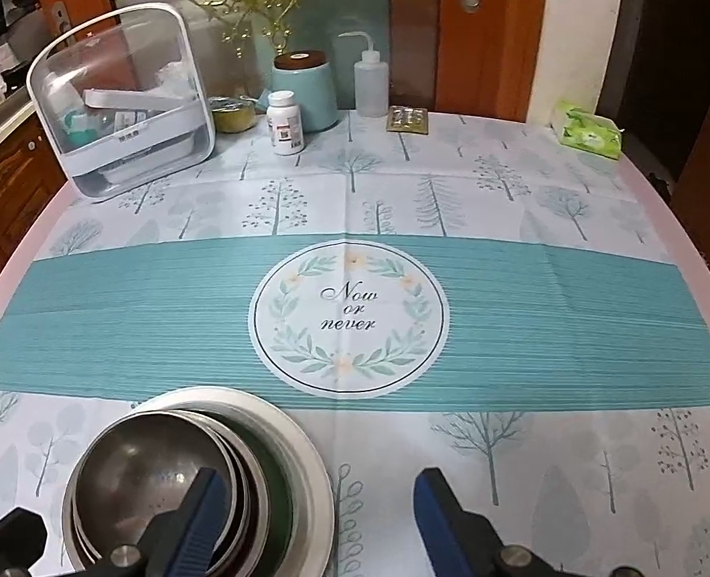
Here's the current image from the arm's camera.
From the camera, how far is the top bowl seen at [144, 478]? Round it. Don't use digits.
Twenty-one centimetres.
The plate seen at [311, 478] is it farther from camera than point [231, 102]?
No.
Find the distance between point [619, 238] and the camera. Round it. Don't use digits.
Fifty-two centimetres.
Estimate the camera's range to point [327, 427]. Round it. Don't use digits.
Thirty-three centimetres.
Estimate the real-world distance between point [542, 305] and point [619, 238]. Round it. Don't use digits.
Twenty-three centimetres.
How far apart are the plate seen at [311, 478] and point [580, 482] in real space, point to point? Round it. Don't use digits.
Twenty-four centimetres.
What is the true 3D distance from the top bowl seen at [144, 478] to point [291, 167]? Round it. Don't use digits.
Fifty centimetres.
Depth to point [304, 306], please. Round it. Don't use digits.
Forty-two centimetres.
